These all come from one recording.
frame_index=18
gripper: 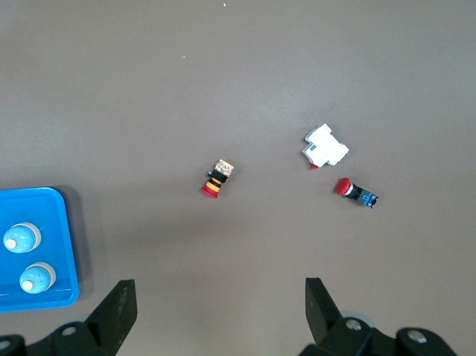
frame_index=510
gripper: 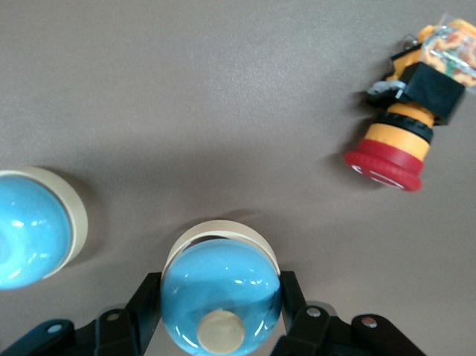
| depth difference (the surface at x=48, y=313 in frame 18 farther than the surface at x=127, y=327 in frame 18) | 20.4 inches. |
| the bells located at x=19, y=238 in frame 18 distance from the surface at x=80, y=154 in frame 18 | 8.2 inches. |
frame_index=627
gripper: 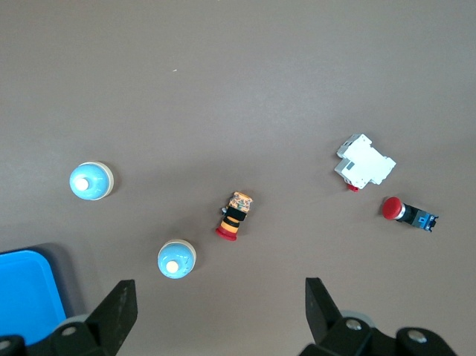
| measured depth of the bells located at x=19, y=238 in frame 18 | 22.9 inches. |
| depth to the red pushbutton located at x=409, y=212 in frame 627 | 18.1 inches. |
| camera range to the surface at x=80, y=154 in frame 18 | 23.6 inches. |
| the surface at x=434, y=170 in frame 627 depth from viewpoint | 18.9 inches. |
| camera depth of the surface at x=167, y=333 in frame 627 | 20.7 inches. |
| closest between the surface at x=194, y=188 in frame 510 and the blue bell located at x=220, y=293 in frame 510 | The blue bell located at x=220, y=293 in frame 510. |
